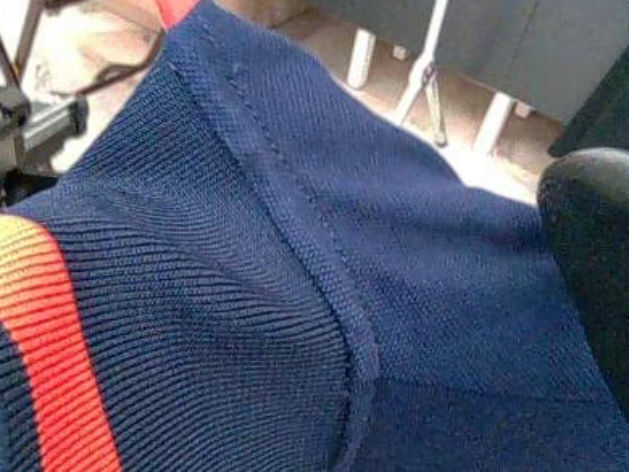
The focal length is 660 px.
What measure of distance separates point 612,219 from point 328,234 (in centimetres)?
3.7

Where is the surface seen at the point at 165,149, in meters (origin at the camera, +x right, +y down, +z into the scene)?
(-0.020, -0.011, 0.085)

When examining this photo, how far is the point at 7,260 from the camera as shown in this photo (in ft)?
0.196

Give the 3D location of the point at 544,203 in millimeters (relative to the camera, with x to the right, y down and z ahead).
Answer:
(34, -5, 100)

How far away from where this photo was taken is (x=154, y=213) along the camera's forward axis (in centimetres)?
7.8

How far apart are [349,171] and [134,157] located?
1.26 inches

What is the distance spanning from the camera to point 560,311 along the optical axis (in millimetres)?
101

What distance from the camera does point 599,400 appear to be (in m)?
0.100

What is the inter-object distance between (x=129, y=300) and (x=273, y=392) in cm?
2.5

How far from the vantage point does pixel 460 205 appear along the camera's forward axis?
105mm

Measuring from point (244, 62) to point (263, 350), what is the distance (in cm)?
3.9

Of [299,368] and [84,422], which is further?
[299,368]

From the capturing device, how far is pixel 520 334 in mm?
101

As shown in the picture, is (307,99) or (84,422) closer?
(84,422)

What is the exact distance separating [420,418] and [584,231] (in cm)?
3.6

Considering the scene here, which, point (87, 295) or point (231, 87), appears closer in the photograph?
point (87, 295)

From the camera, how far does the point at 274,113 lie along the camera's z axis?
0.092 metres

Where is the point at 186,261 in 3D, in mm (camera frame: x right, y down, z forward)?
(-15, 3, 75)

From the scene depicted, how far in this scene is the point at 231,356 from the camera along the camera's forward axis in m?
0.078

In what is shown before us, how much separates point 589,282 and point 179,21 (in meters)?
0.065

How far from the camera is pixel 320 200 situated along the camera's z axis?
9.5 centimetres
